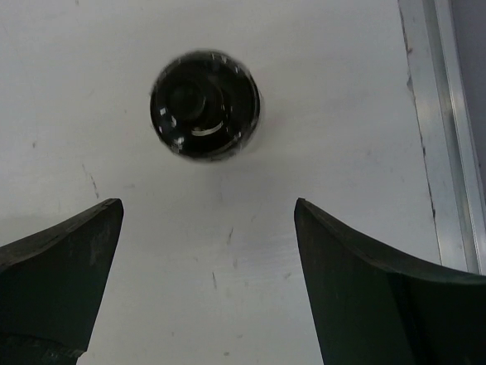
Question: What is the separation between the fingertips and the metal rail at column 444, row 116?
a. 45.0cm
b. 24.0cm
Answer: b.

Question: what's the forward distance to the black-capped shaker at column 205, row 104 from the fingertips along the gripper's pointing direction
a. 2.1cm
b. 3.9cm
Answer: b.

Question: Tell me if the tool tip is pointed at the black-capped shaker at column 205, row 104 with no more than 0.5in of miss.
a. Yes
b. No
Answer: b.

